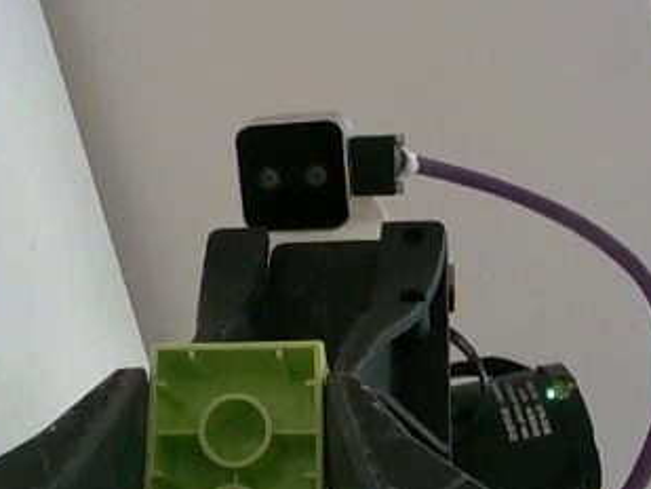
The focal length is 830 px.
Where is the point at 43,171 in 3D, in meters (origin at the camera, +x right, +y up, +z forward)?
(-0.226, 0.058, 0.650)

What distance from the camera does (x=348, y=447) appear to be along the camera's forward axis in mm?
109

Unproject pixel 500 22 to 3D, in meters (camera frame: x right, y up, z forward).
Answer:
(0.159, 0.202, 0.776)

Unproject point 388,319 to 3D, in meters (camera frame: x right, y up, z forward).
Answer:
(0.018, -0.021, 0.234)

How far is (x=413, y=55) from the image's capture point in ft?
2.569

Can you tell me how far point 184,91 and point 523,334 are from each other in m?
0.397

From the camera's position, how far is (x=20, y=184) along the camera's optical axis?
0.595 metres

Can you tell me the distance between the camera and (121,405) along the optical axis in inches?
4.72

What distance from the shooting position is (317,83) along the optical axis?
31.16 inches

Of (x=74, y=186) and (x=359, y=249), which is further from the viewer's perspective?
(x=74, y=186)

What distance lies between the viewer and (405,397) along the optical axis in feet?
0.817

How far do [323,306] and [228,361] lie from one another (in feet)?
0.422

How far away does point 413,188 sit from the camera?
78.5 centimetres

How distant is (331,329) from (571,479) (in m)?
0.120

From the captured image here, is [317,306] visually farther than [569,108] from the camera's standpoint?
No

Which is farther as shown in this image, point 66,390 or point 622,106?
point 622,106

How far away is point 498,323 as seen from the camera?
776 millimetres

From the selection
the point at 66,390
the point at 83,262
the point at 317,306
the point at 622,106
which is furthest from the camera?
the point at 622,106

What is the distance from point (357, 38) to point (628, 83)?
0.820 feet

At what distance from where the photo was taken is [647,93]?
768 millimetres

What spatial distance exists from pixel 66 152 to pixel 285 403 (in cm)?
62.0

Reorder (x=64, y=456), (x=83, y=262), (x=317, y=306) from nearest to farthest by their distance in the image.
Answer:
(x=64, y=456) → (x=317, y=306) → (x=83, y=262)

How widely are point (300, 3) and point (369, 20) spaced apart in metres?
0.068
